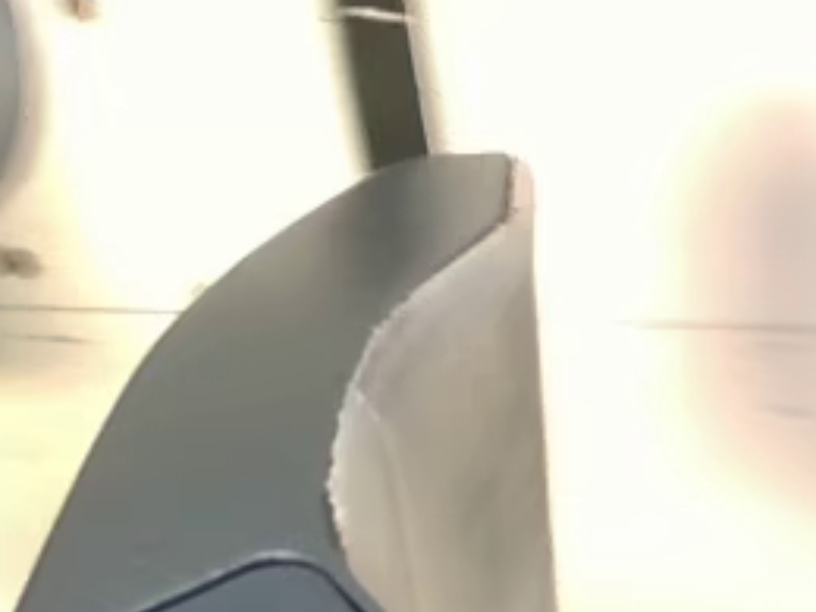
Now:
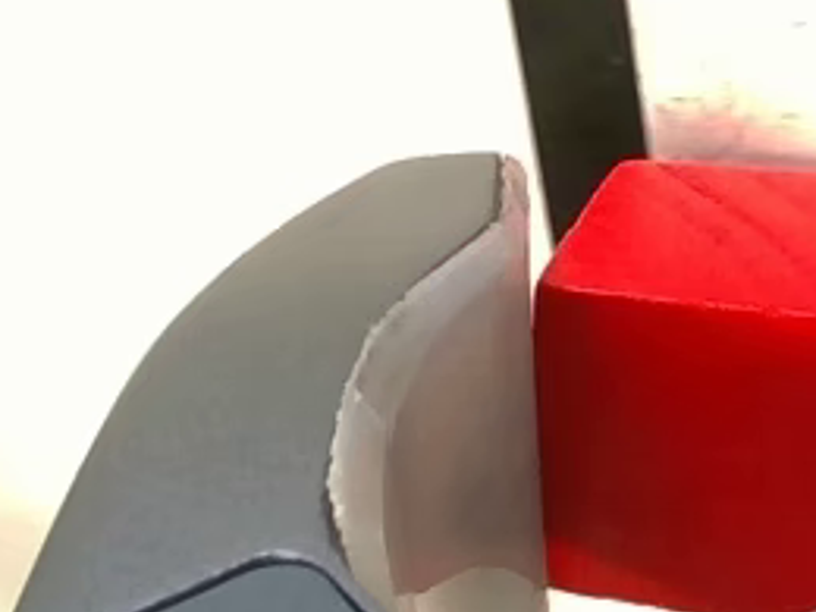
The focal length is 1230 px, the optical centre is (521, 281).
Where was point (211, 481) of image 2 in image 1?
on the gripper
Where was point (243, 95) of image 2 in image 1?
out of view
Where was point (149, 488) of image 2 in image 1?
on the gripper
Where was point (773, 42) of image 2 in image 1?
out of view
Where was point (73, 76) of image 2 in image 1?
out of view
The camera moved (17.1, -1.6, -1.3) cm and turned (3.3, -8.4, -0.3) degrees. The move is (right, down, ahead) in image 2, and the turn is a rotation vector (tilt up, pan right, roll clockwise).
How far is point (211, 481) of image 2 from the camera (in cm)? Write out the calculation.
Same point in image 1: it moves with the camera, so can't triangulate
Depth ≈ 8.1 cm
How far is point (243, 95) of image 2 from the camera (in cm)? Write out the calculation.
Same point in image 1: out of view, so can't triangulate
Depth ≈ 19.9 cm
